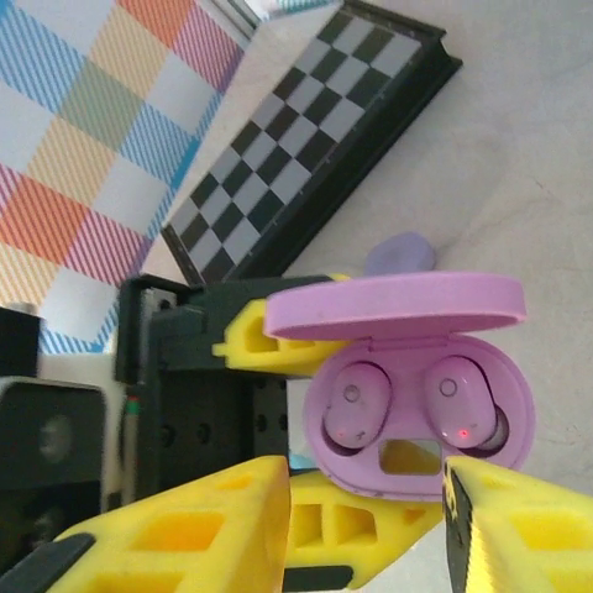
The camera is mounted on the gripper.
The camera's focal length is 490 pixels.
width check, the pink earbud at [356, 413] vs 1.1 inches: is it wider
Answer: no
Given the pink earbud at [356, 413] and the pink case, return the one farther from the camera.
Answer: the pink earbud
